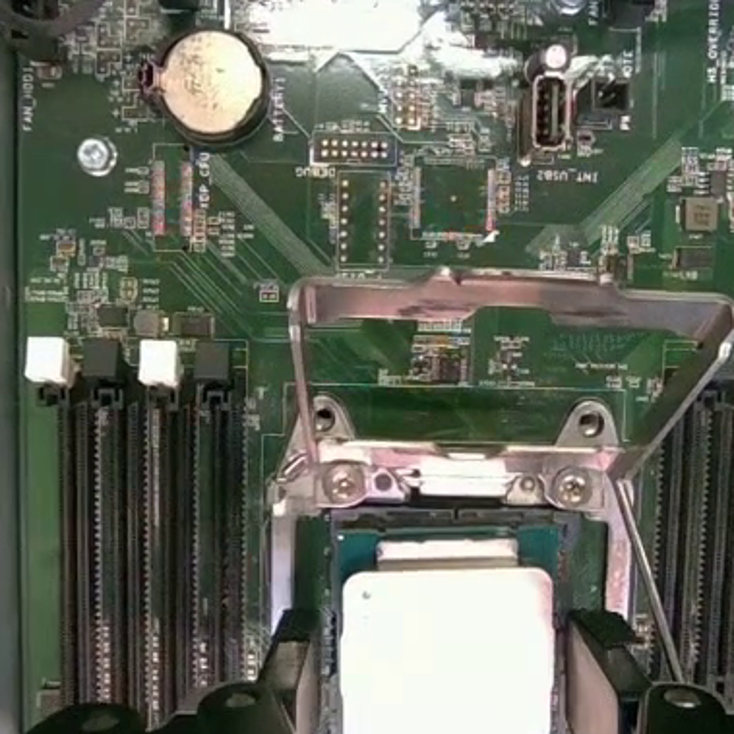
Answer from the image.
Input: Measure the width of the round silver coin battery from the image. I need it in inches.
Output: 0.9 in
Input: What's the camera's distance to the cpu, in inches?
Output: 6.0 in
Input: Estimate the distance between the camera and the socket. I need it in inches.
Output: 6.3 in
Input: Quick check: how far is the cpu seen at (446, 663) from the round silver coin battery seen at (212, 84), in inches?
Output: 4.9 in
